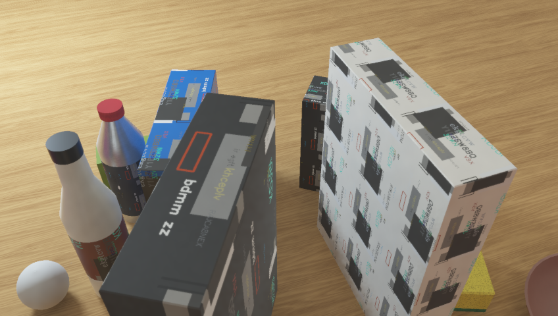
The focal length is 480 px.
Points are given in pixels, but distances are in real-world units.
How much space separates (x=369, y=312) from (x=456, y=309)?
108 mm

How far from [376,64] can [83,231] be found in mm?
340

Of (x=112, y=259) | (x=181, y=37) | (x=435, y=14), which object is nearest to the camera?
(x=112, y=259)

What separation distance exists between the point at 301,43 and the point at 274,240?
0.64m

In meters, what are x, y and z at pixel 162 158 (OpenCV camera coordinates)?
(-0.130, 0.000, 0.543)

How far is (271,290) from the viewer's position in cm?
54.6

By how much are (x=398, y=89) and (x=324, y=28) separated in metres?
0.71

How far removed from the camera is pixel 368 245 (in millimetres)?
514

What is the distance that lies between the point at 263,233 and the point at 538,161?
546mm

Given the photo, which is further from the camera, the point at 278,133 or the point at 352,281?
the point at 278,133

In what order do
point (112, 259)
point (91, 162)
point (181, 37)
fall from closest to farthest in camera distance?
point (112, 259) → point (91, 162) → point (181, 37)

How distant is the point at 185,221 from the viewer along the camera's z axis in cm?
30.9

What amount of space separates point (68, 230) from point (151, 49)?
618mm

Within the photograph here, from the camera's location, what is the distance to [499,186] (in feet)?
1.19

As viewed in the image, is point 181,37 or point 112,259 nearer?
point 112,259

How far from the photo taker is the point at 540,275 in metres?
0.59

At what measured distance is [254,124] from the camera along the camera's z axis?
38.2 centimetres

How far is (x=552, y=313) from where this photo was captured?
57.2 cm

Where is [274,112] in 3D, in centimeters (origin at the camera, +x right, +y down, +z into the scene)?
(-0.4, -3.9, 41.0)

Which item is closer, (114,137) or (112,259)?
(112,259)

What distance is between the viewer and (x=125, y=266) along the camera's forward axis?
284mm

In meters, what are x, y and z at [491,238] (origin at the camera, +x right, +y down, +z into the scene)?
(0.290, 0.110, 0.659)

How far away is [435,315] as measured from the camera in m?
0.48
